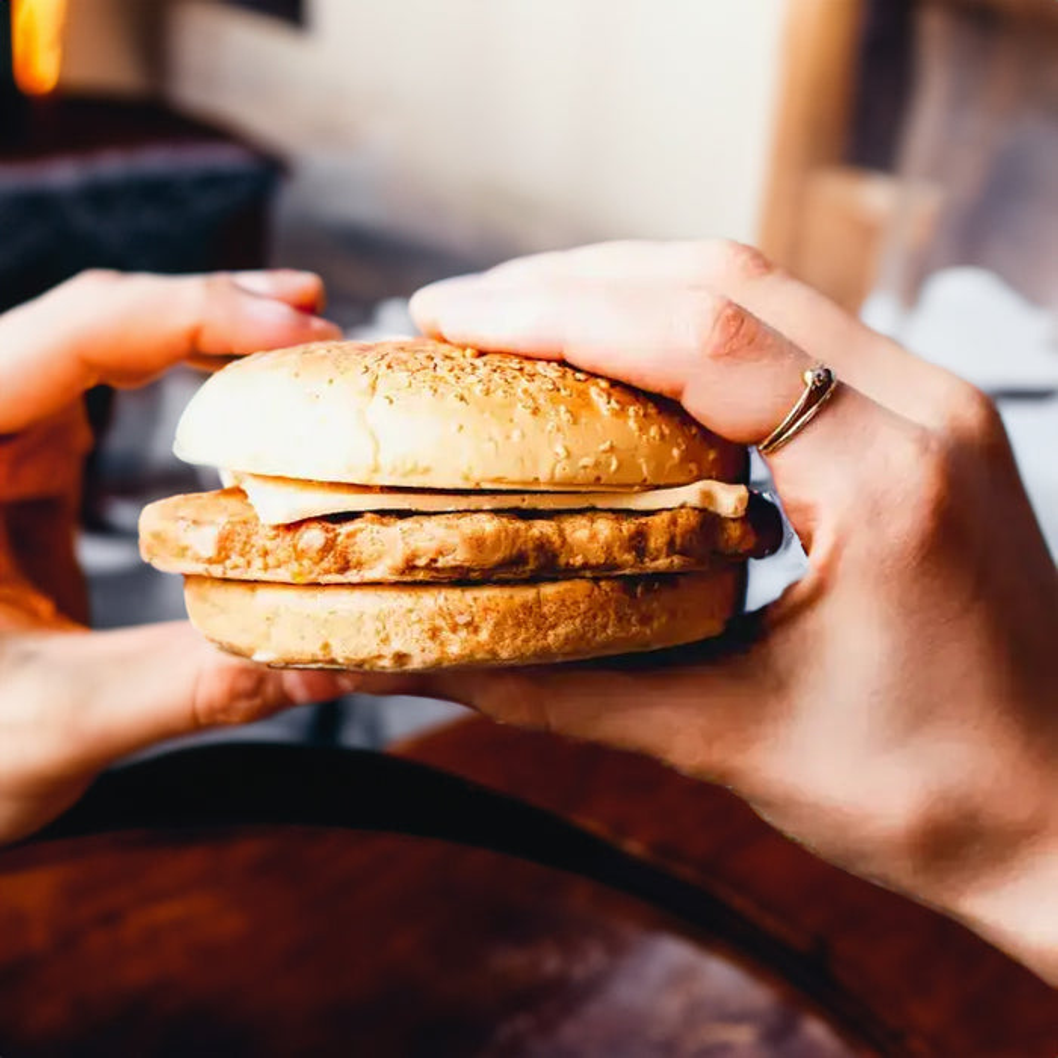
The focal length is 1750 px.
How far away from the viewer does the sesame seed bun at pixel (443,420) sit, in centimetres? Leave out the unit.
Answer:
30.2
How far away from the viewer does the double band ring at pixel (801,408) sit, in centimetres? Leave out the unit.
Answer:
30.2
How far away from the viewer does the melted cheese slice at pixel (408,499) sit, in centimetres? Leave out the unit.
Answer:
30.7
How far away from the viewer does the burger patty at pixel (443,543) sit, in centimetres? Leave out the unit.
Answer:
29.8
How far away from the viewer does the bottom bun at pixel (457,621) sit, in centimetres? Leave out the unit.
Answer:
30.0
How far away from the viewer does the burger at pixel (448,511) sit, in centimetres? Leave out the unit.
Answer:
30.8
